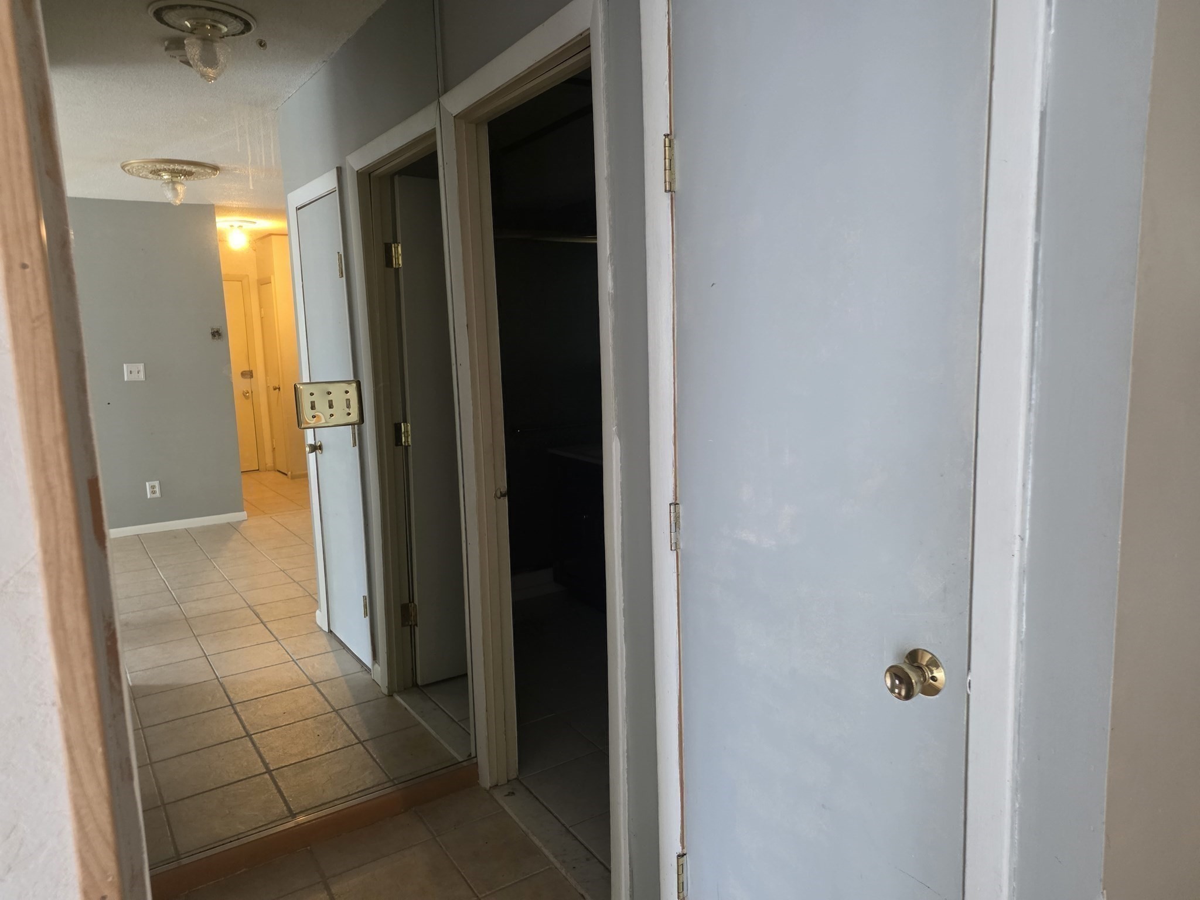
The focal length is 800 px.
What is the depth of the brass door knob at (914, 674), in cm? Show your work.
Edge pixels: (884, 674), (944, 674)
Real span: about 8.5 cm
Apparent span = 944 - 884 = 60 px
Depth = focal length * real span / apparent span = 800 * 8.5 / 60 = 113.3 cm
